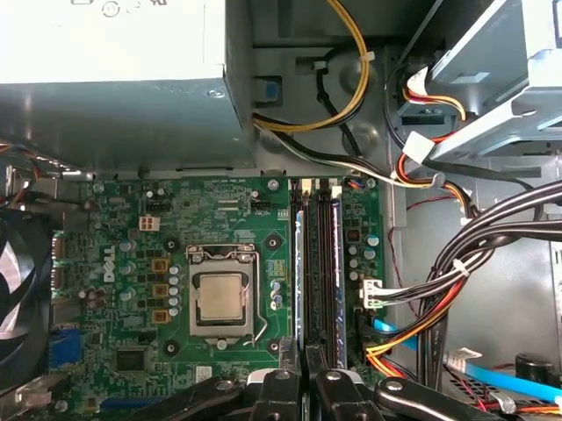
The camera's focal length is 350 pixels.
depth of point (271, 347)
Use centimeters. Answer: 25.1 centimeters
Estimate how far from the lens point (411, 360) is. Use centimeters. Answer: 25.1 centimeters
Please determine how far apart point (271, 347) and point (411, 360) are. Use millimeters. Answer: 102 millimeters
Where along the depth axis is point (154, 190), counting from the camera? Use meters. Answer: 0.263 meters
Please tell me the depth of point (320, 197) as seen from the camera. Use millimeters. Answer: 248 millimeters
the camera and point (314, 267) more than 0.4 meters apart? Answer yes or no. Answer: No
